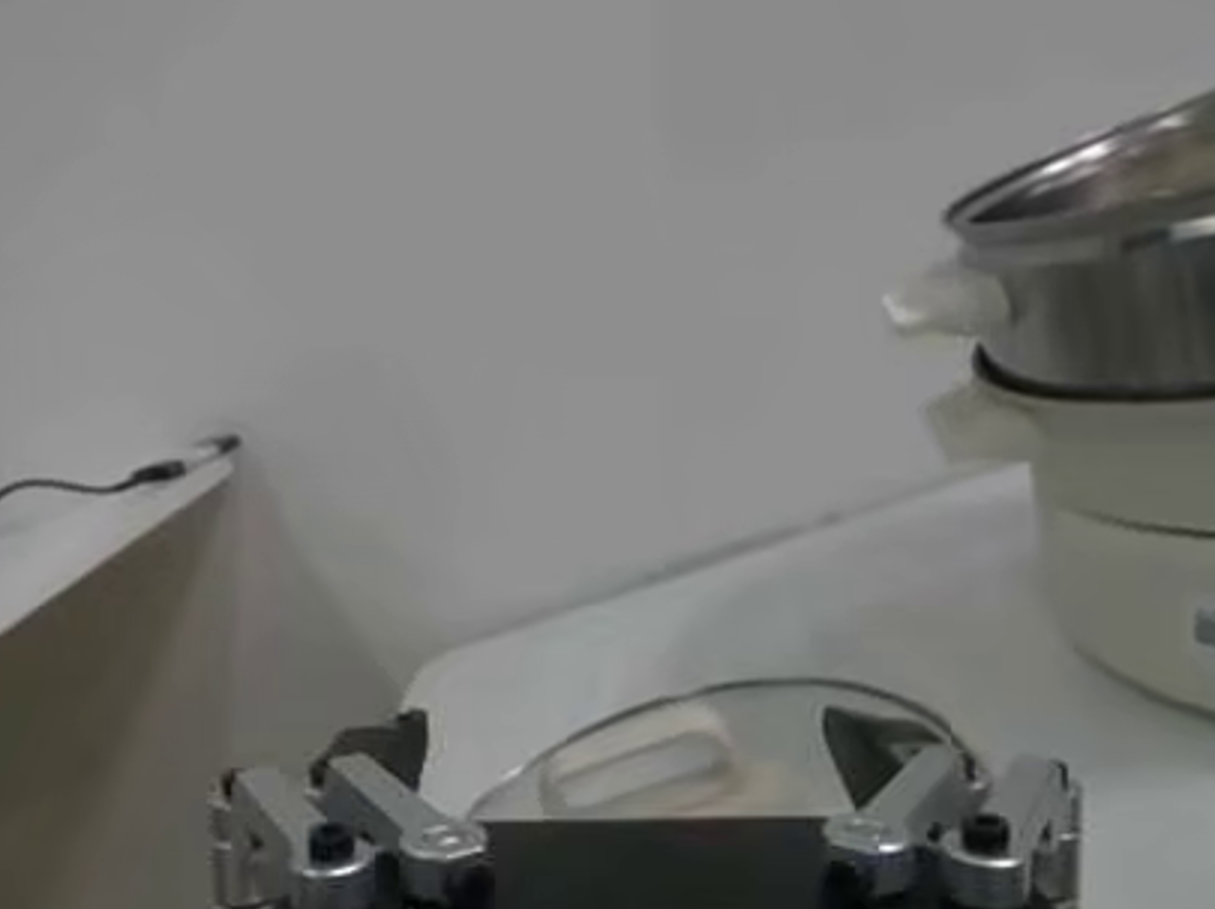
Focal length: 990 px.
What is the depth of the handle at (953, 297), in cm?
44.8
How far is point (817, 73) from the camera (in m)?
0.66
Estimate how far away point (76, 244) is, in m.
0.73
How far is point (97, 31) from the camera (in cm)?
68.6
